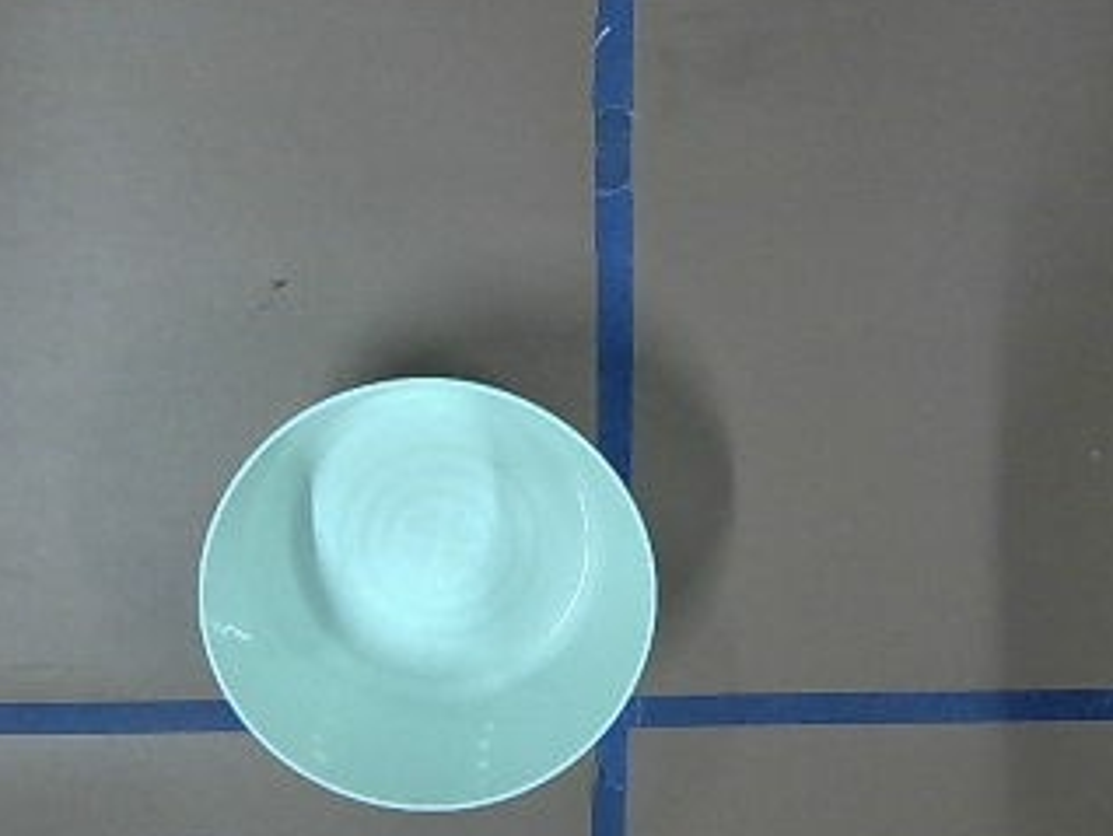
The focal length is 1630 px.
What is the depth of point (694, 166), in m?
0.449
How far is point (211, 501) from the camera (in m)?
0.466
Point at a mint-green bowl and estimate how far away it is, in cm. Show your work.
Position in the image: (425, 582)
Edge pixels: (271, 438), (583, 750)
Size in the image = √((583 - 271)² + (750 - 438)²) = 441 px
Physical size ≈ 11.8 cm
Distance from the camera = focal length × physical size / size in the image = 1630 × 11.8 / 441 = 43.6 cm
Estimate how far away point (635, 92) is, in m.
0.445
